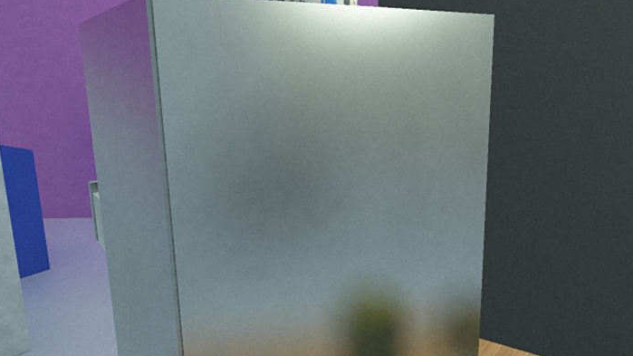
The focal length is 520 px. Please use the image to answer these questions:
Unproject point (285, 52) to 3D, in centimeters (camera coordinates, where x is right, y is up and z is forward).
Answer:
(-2.0, 8.4, 34.7)

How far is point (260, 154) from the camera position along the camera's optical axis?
1.146 ft

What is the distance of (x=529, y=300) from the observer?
3.077ft

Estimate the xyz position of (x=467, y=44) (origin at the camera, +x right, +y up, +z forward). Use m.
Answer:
(0.128, 0.113, 0.434)

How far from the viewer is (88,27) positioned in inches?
18.08

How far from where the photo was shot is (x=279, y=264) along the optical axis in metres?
0.372

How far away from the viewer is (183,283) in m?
0.336

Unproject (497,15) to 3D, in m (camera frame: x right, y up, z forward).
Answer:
(0.313, 0.280, 0.883)

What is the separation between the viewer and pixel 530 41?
0.857 meters

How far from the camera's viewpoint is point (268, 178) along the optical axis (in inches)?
14.00

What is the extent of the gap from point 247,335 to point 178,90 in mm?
175

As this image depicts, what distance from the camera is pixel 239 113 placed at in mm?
337

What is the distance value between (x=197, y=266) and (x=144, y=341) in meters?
0.143

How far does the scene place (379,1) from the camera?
3.333 ft
